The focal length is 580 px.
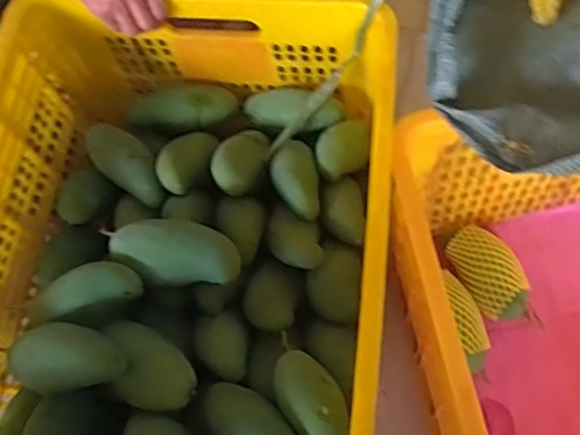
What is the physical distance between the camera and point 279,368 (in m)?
0.573

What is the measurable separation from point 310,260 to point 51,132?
0.353m

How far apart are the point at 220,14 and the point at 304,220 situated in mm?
246

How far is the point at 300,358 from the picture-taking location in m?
0.565

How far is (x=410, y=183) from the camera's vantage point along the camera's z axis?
534mm

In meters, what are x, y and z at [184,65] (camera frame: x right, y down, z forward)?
(-0.127, -0.187, 0.762)

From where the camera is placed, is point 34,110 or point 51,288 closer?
point 51,288

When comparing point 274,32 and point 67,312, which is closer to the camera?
point 67,312

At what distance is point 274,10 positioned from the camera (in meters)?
0.659

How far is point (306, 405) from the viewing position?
525mm

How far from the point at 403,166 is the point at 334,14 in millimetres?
201

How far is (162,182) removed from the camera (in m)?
0.681

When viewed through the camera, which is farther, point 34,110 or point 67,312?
point 34,110

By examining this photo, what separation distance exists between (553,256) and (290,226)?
1.375ft

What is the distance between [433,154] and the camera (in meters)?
0.607

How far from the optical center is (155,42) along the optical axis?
733 millimetres

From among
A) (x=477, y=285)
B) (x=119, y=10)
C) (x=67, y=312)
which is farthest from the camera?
(x=477, y=285)

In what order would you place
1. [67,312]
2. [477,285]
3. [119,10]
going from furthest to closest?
[477,285], [119,10], [67,312]

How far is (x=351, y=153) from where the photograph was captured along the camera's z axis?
69.2cm

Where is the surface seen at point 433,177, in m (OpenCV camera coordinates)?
(0.168, -0.045, 0.663)

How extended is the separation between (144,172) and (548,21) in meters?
0.463

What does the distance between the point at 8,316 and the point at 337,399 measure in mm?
383

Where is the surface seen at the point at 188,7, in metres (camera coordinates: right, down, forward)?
(-0.107, -0.227, 0.672)
